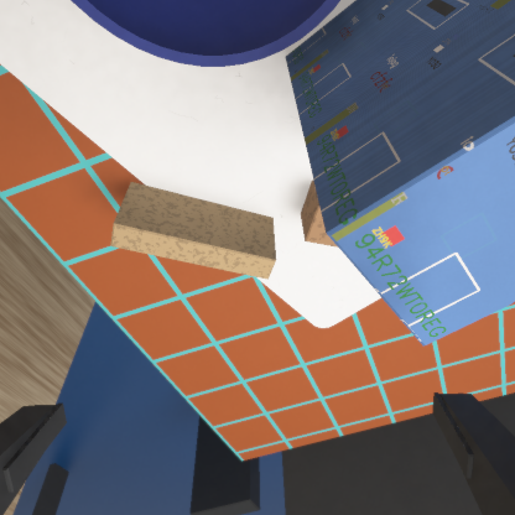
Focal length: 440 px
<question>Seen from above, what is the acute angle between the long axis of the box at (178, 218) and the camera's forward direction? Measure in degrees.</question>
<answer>About 72°</answer>
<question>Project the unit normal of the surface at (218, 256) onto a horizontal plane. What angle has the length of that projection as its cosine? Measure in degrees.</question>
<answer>About 90°</answer>
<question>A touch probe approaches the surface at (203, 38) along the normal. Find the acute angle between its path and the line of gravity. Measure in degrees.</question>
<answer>About 70°</answer>
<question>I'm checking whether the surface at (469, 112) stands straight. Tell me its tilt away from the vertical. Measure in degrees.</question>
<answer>About 0°</answer>
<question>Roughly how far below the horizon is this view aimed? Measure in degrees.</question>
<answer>About 51°</answer>
